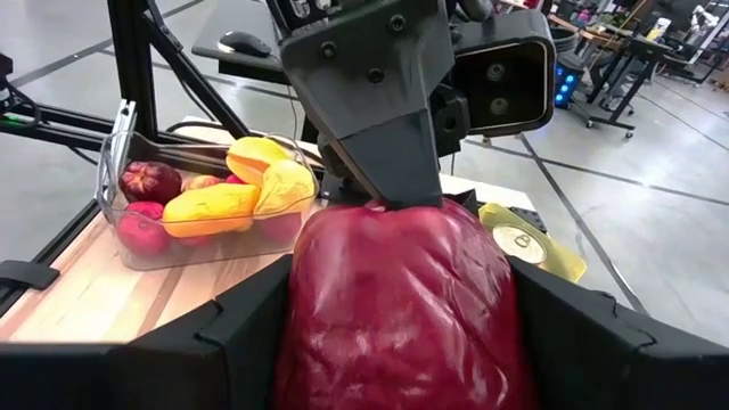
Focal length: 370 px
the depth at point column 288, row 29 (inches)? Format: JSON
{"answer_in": 5.3}
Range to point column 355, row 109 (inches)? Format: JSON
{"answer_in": 4.7}
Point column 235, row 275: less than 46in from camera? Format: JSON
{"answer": true}
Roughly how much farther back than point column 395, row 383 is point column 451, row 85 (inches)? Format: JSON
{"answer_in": 4.3}
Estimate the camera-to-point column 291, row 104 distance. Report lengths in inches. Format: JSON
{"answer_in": 113.1}
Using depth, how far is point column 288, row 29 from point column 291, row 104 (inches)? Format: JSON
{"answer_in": 113.7}
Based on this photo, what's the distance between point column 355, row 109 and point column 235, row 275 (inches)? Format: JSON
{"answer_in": 16.7}
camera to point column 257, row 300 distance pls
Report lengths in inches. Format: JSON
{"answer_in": 3.0}
